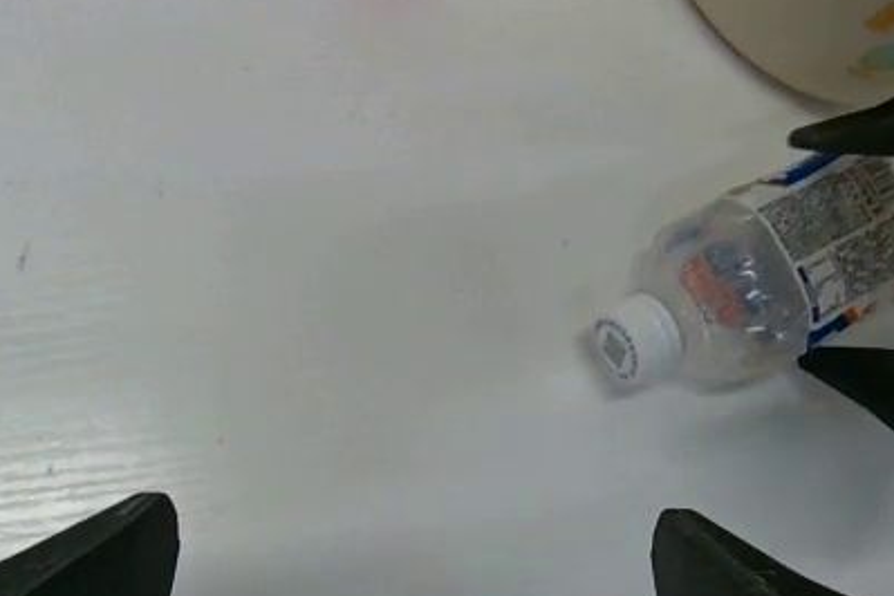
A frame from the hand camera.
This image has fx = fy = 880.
[request] If the bottle at column 801, row 252 and the white cap at column 637, row 341 were swept rightward together in the camera's view, which of the bottle at column 801, row 252 or the white cap at column 637, row 341 would be at the back, liable to be bumped from behind?
[reply] The white cap.
[request] Does nudging the white cap at column 637, row 341 toward the left edge of the picture mean closing in on the bottle at column 801, row 252 sideways?
[reply] No.
